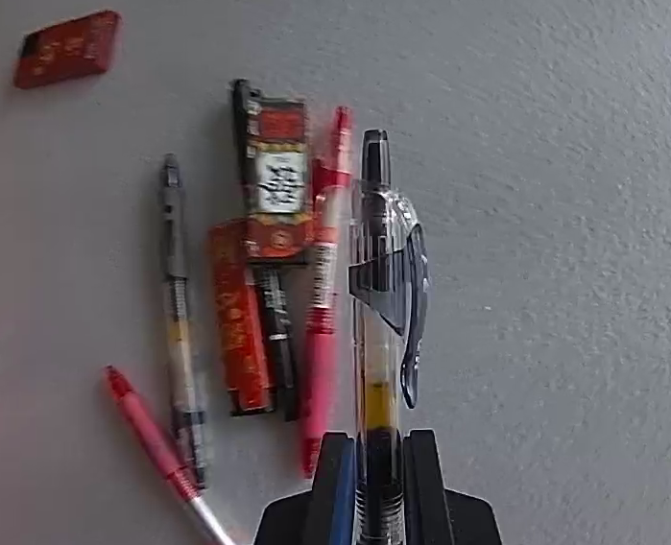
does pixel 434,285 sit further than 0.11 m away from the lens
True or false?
True.
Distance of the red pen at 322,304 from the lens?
0.226 m.
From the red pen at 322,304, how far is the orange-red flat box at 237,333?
0.038 m.
